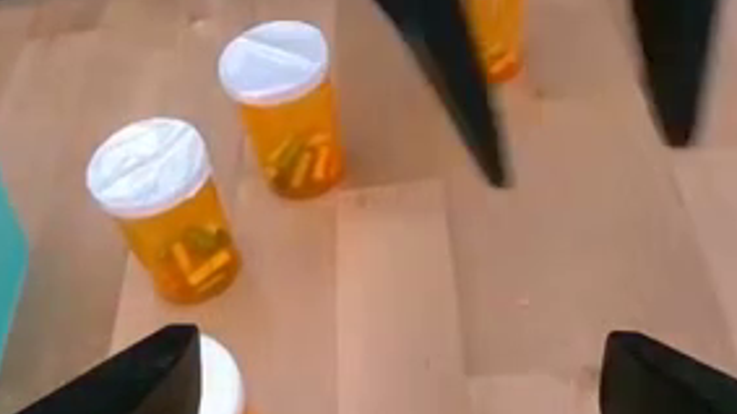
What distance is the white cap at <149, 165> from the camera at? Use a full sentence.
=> From the viewpoint of this photo, the white cap at <149, 165> is 313 mm away.
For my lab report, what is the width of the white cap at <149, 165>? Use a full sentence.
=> The width of the white cap at <149, 165> is 44 mm.
